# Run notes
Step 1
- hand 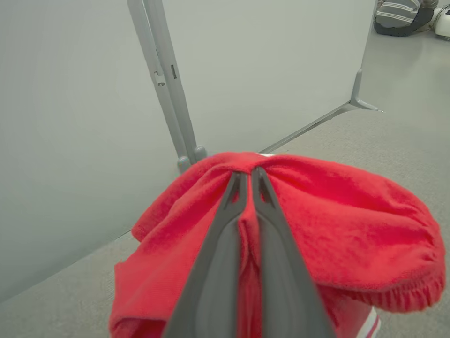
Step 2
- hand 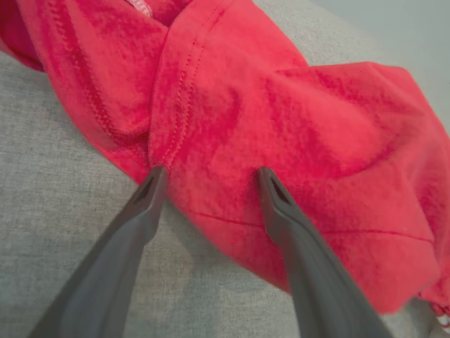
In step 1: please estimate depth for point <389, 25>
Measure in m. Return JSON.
{"result_m": 2.14}

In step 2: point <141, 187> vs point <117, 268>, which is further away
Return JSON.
{"result": "point <141, 187>"}

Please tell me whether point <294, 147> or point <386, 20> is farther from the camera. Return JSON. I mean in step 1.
{"result": "point <386, 20>"}

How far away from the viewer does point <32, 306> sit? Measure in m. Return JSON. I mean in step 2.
{"result_m": 0.08}

